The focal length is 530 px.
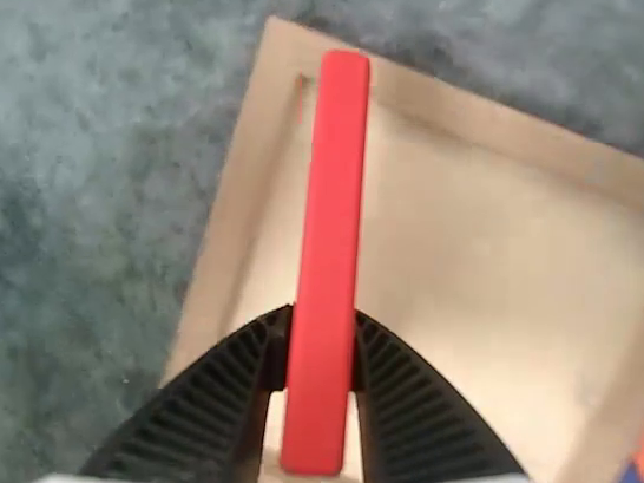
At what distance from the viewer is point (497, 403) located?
148 mm

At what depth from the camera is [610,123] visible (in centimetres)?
12.8

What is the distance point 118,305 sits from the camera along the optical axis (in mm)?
156

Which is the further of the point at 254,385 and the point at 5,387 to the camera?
the point at 5,387

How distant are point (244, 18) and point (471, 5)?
2.16 inches

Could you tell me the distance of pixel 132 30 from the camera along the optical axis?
13.6cm

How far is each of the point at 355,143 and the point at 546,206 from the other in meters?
0.055

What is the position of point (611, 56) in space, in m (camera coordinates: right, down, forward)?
(0.068, -0.044, 0.125)

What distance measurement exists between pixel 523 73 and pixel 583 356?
0.074m

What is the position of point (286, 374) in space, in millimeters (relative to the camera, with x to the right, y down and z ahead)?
(-7, 27, 108)

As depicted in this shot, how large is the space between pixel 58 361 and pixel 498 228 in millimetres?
132

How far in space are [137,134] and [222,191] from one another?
3.0 centimetres

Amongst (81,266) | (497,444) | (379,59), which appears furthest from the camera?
(81,266)

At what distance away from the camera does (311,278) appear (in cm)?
9.7

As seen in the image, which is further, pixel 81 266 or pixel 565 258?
pixel 81 266

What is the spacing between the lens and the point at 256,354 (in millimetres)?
107

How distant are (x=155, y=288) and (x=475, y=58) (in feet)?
0.345

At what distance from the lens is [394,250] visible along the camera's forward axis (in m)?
0.136

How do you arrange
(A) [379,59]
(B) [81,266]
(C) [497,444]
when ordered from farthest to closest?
(B) [81,266]
(A) [379,59]
(C) [497,444]

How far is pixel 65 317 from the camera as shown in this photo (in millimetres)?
159

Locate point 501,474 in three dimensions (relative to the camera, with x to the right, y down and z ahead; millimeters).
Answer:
(26, 34, 79)

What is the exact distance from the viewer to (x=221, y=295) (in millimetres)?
141

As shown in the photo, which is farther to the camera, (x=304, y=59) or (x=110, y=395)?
(x=110, y=395)
